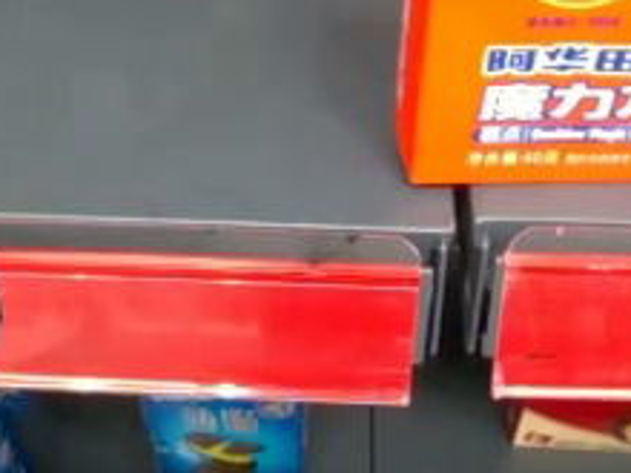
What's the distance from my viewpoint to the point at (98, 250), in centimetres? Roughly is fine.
25 cm
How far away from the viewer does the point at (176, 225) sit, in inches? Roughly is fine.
10 in
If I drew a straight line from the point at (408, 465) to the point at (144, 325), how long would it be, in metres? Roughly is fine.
0.45 m
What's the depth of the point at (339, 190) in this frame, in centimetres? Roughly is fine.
26 cm
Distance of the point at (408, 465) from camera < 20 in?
no
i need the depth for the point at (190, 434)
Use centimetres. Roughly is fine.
59 cm
